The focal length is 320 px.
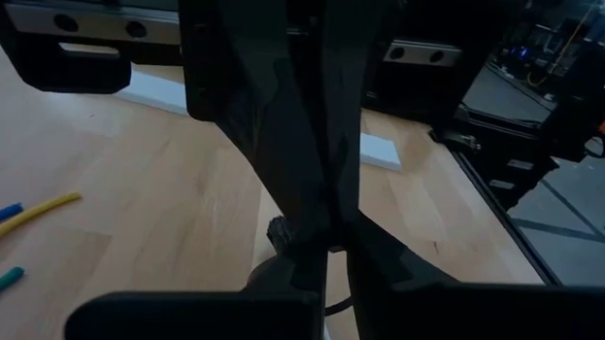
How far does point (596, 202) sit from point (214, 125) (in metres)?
3.162

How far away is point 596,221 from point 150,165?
2.878 m

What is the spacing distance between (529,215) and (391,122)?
6.705ft

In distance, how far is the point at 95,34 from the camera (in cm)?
11.3

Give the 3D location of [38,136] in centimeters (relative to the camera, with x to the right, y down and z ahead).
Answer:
(-20.8, -2.6, 24.6)

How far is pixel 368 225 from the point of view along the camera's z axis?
91 mm

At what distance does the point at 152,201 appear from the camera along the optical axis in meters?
0.224

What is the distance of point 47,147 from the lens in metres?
0.238

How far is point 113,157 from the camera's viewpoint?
249 mm

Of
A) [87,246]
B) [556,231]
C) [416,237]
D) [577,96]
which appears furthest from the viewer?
[556,231]

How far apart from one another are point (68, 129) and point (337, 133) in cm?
27.2

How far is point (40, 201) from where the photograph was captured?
0.655ft

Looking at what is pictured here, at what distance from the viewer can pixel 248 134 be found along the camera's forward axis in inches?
3.93

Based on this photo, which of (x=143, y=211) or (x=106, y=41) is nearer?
(x=106, y=41)

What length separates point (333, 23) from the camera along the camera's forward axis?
0.090 metres

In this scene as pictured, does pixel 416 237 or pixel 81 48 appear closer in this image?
pixel 81 48

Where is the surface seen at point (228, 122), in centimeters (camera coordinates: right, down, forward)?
(-2.6, -1.6, 11.1)

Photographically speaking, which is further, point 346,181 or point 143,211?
point 143,211

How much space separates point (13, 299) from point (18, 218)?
5.4cm

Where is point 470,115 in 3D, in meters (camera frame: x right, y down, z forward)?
(0.276, -0.090, 0.514)

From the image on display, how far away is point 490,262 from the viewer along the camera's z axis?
10.52 inches

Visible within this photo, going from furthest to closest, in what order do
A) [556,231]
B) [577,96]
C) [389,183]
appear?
1. [556,231]
2. [577,96]
3. [389,183]

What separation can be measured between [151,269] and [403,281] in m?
0.167
